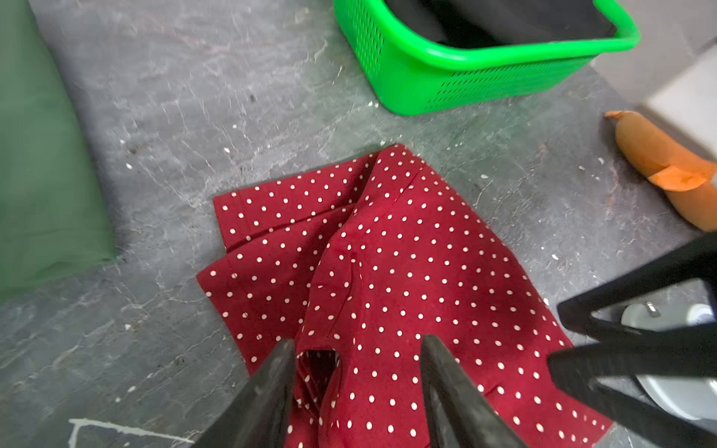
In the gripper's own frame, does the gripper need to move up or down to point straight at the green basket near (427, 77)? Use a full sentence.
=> For pointing at the green basket near (427, 77), the required vertical shift in the gripper frame is up.
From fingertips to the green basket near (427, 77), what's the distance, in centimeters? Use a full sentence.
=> The Euclidean distance from the gripper fingertips to the green basket near (427, 77) is 22.6 centimeters.
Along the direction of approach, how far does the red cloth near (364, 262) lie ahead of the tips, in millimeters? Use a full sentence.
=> Along the tool axis, the red cloth near (364, 262) sits beyond the tool tip by 81 millimeters.
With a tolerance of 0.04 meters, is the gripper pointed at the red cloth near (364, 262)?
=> yes
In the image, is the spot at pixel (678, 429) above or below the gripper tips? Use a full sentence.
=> The spot at pixel (678, 429) appears below the gripper tips in the image.
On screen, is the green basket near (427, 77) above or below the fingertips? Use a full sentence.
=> The green basket near (427, 77) appears above the fingertips in the photo.
